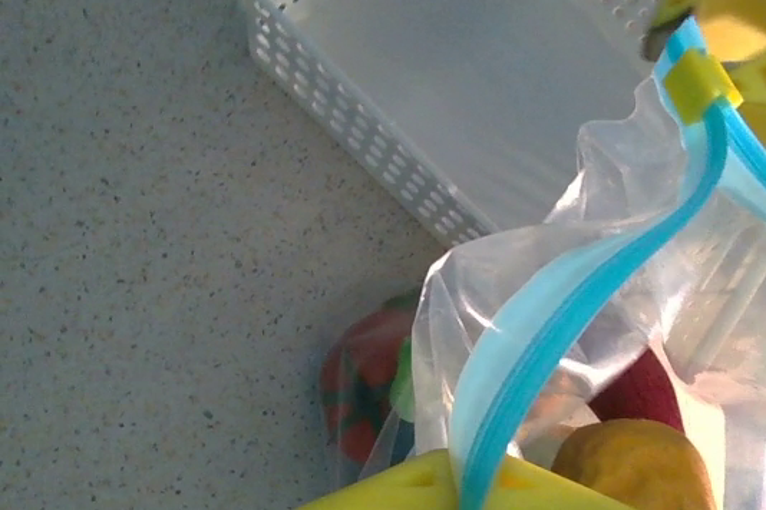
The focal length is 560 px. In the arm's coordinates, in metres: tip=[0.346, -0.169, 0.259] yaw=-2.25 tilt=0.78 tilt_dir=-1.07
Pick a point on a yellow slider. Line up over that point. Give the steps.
Yellow slider: pixel (699, 83)
Going straight down, the gripper lands at: (317, 432)
Error right in the picture ≈ 0.036 m
Error up in the picture ≈ 0.069 m
Picture right, in the arm's axes = (cos(yaw), sin(yaw)) = (cos(-2.25), sin(-2.25)) = (-0.628, -0.778)
Picture up, in the arm's axes = (-sin(yaw), cos(yaw)) = (0.778, -0.628)
Move = error right × picture right + error up × picture up = 0.036 × (-0.628, -0.778) + 0.069 × (0.778, -0.628) = (0.031, -0.071) m
New position = tip + move = (0.346, -0.169) + (0.031, -0.071) = (0.377, -0.240) m
Length of the move = √(0.031² + (-0.071)²) = 0.077 m
Lined up before moving (within 0.02 m)? 0.077 ≥ 0.02, so no
